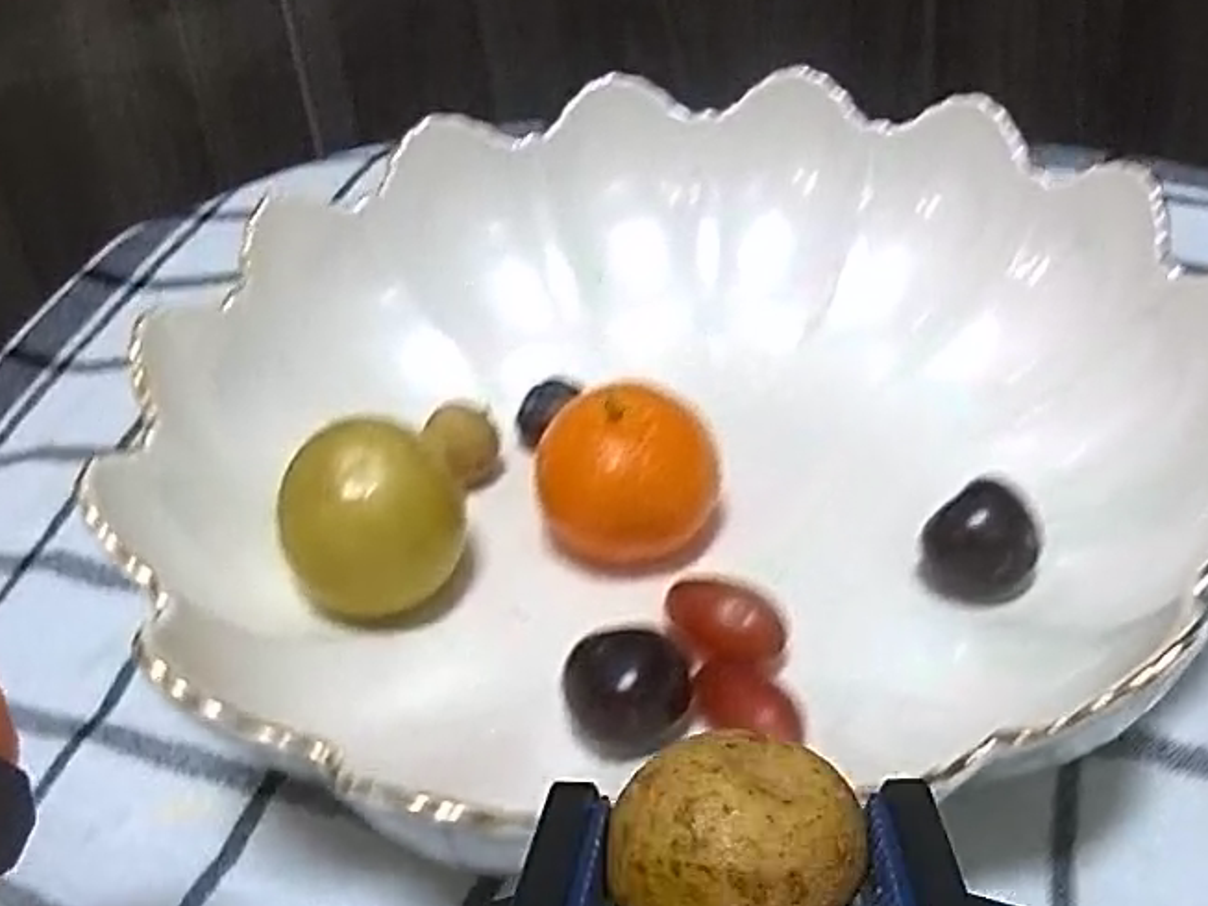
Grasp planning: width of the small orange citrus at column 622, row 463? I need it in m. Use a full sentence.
In reality, the small orange citrus at column 622, row 463 is 0.04 meters wide.

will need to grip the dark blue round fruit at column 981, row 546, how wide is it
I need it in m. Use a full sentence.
A gripper closing on the dark blue round fruit at column 981, row 546 needs an opening of about 0.03 meters.

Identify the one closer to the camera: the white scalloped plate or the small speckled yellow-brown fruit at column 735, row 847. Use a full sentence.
Out of the white scalloped plate and the small speckled yellow-brown fruit at column 735, row 847, closest to the camera is the small speckled yellow-brown fruit.

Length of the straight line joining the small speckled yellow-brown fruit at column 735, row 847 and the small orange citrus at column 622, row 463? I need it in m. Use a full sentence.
In the real scene, the small speckled yellow-brown fruit at column 735, row 847 and the small orange citrus at column 622, row 463 are separated by 0.17 meters, point to point.

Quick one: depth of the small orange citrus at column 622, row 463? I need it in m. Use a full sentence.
In camera coordinates, the small orange citrus at column 622, row 463 has a depth of 0.27 meters.

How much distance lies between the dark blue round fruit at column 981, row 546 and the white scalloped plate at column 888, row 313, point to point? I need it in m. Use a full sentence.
The dark blue round fruit at column 981, row 546 and the white scalloped plate at column 888, row 313 are 0.11 meters apart.

